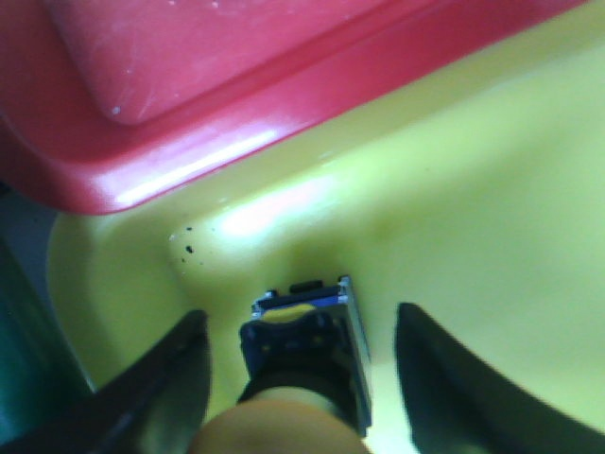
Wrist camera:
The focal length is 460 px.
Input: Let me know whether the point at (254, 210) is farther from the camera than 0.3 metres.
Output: No
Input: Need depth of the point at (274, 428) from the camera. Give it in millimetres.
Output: Somewhere near 83 millimetres.
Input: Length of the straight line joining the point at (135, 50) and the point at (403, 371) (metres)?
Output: Looks like 0.125 metres.
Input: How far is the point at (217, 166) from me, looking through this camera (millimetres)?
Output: Looks like 123 millimetres.
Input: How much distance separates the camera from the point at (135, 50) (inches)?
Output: The point at (135, 50) sits about 5.9 inches away.
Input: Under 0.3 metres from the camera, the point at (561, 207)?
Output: Yes
